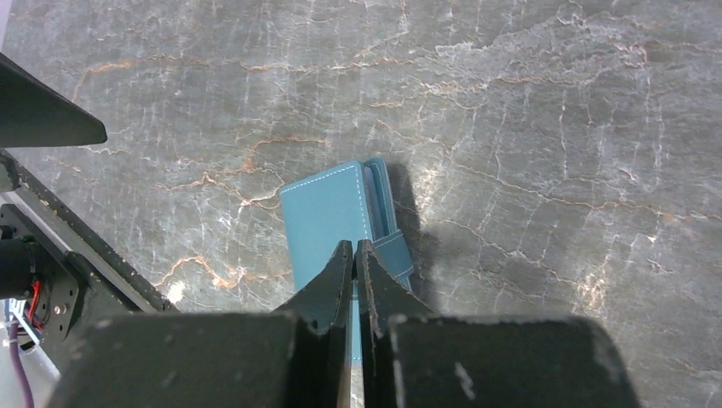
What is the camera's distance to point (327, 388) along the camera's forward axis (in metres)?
0.056

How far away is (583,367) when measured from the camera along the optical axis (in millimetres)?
30

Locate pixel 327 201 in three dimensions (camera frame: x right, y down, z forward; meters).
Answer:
(-0.017, -0.002, 0.201)

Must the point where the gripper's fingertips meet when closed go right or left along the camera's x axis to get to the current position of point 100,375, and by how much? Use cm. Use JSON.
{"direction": "left", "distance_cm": 2.0}

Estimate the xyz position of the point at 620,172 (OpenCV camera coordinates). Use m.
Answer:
(0.117, -0.015, 0.163)

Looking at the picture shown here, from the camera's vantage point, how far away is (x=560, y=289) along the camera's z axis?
17.2 centimetres

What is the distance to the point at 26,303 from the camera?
411mm

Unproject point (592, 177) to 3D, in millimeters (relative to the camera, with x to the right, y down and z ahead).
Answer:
(107, -13, 168)

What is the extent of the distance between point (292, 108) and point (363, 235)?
0.114 m

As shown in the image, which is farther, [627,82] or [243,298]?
[243,298]

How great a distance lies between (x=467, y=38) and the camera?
0.644ft

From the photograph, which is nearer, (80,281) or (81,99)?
(80,281)

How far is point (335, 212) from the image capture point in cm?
19.7

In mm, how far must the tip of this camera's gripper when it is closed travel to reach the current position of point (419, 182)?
73

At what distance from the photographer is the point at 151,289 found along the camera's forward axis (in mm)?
320

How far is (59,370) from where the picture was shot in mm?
370

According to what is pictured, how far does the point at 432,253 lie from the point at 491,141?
0.067m

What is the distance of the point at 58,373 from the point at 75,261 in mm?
117

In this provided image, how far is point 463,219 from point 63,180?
1.398 feet

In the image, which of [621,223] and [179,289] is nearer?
[621,223]

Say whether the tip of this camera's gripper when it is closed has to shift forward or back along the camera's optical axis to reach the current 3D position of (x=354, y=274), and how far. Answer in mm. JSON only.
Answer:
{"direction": "back", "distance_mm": 41}

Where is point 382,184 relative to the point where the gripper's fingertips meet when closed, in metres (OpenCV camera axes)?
(0.014, -0.029, 0.048)

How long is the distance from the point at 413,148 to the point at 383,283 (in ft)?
0.414

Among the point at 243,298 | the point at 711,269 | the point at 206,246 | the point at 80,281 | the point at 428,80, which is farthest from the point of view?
the point at 80,281

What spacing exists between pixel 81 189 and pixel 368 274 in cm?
39.9

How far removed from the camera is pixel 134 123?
13.18 inches

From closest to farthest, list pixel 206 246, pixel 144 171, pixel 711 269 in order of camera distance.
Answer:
pixel 711 269
pixel 206 246
pixel 144 171
